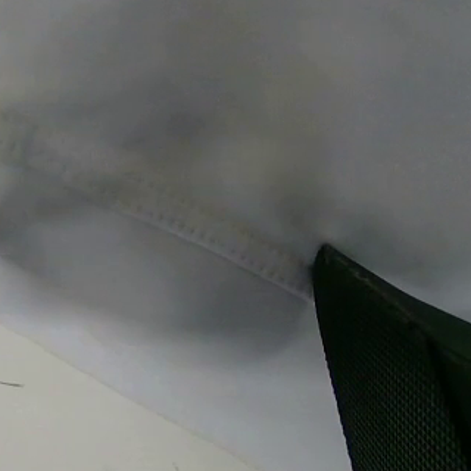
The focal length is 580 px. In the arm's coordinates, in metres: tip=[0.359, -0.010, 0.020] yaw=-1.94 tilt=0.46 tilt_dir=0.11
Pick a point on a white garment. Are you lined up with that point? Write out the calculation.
White garment: at (252, 47)
Spot straight below the gripper: (152, 235)
Error right in the picture ≈ 0.025 m
Error up in the picture ≈ 0.052 m
Picture right, in the arm's axes = (cos(yaw), sin(yaw)) = (cos(-1.94), sin(-1.94)) = (-0.361, -0.933)
Picture up, in the arm's axes = (-sin(yaw), cos(yaw)) = (0.933, -0.361)
Move = error right × picture right + error up × picture up = 0.025 × (-0.361, -0.933) + 0.052 × (0.933, -0.361) = (0.039, -0.042) m
Goal = tip + move = (0.359, -0.010) + (0.039, -0.042) = (0.398, -0.052) m
Distance to move = √(0.039² + (-0.042)²) = 0.057 m
Lined up (within 0.02 m)? 0.057 ≥ 0.02, so no
